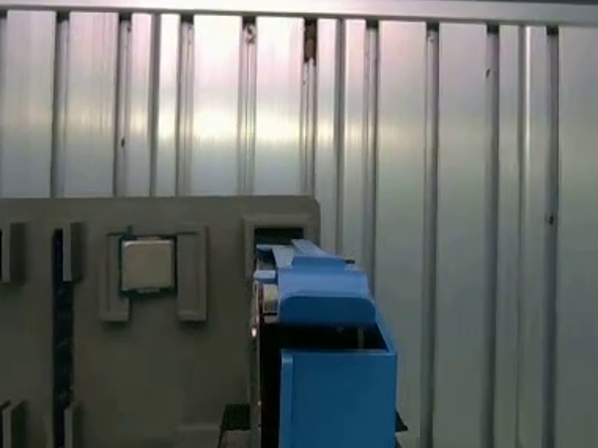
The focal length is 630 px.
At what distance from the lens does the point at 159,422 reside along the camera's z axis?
15.30 inches

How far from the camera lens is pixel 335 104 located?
0.404 metres

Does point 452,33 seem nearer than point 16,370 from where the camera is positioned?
No

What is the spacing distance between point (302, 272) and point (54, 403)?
11.90 inches

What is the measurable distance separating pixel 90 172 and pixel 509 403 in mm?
308

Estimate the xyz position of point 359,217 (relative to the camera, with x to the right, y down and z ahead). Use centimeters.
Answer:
(3.8, -0.4, 40.6)

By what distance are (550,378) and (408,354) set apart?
0.316 feet

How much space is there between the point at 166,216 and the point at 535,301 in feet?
0.803

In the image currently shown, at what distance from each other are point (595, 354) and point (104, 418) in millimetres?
318

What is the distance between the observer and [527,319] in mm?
417

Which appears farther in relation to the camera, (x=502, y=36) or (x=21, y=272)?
(x=502, y=36)

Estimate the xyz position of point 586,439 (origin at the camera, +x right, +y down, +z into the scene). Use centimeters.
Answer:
(18.6, 14.0, 42.1)

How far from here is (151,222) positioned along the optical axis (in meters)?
0.383

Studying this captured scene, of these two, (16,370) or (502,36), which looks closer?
(16,370)

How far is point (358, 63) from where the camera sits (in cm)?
40.4

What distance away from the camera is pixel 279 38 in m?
0.400

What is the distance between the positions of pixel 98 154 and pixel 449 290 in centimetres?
24.2

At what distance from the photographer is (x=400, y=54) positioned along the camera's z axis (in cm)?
40.6

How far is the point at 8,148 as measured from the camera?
38.7 cm

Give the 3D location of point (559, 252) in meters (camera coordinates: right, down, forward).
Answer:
(0.170, 0.018, 0.418)

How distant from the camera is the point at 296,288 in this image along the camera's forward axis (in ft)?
0.390
